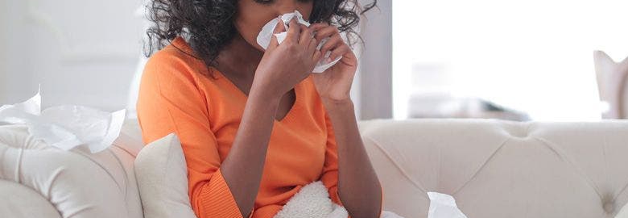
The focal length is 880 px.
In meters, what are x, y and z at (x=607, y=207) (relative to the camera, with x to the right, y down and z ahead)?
(0.58, 0.19, 1.70)

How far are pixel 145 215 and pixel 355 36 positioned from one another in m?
0.91

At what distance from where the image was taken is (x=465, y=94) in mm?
6387

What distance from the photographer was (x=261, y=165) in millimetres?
1319

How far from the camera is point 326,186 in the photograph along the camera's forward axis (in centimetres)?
154

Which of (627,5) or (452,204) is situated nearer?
(452,204)

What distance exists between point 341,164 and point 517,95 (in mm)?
4988

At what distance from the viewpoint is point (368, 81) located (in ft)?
6.89

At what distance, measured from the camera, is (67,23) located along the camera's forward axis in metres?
3.47

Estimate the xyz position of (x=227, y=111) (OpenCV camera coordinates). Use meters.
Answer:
(-0.14, 0.00, 1.41)

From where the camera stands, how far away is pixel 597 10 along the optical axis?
620 centimetres

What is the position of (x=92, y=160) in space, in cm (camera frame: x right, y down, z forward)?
(-27, 6, 108)

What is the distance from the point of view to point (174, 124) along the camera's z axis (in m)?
1.33

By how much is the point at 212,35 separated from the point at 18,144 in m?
0.43

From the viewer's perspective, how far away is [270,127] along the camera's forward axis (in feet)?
4.36

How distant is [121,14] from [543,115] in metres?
3.56

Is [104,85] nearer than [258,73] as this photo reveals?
No

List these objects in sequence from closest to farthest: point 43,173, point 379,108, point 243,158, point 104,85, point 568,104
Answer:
point 43,173, point 243,158, point 379,108, point 104,85, point 568,104

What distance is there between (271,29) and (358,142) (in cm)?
26

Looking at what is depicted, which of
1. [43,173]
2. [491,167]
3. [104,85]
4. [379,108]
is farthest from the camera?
[104,85]

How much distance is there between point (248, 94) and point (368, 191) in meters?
0.26

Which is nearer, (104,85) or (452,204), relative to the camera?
(452,204)

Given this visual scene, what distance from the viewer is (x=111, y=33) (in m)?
3.57
